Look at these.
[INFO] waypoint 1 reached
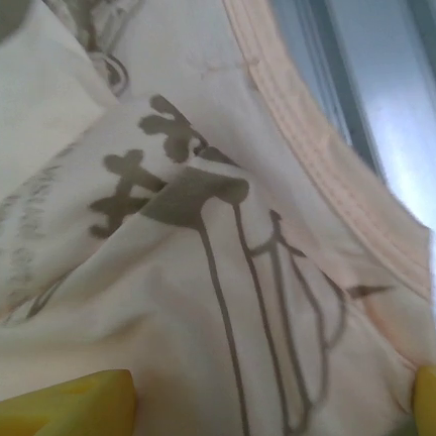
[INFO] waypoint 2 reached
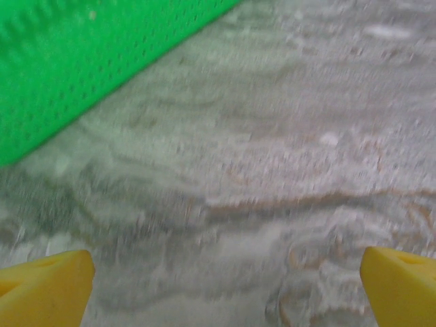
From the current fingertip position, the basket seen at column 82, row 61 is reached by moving 8.3 centimetres to the left, 5.9 centimetres up and 9.5 centimetres forward.
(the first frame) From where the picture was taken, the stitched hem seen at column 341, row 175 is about 10.6 centimetres away.
